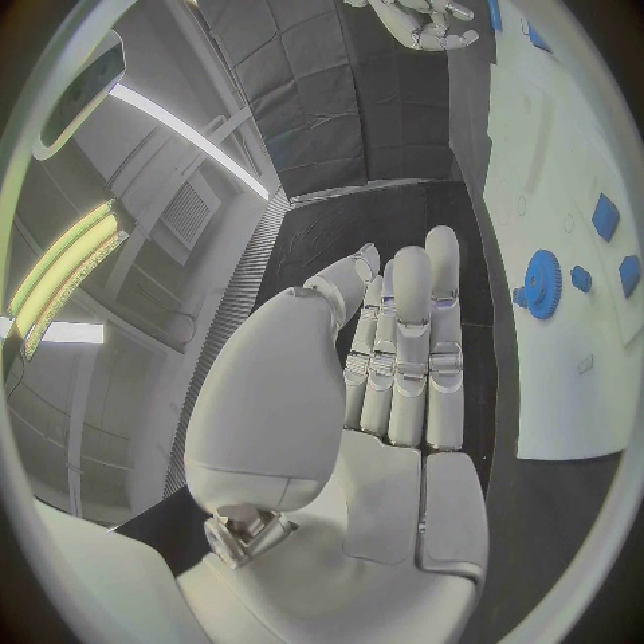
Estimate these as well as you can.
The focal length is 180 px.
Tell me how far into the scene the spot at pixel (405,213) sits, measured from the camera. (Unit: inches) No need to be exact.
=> 36 inches
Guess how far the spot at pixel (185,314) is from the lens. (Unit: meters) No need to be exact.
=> 1.35 meters
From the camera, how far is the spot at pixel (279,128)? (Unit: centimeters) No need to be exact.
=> 91 centimeters
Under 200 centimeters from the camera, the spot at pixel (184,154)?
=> yes
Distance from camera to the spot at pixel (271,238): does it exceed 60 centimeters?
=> yes
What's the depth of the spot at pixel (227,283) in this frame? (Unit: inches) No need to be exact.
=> 57 inches
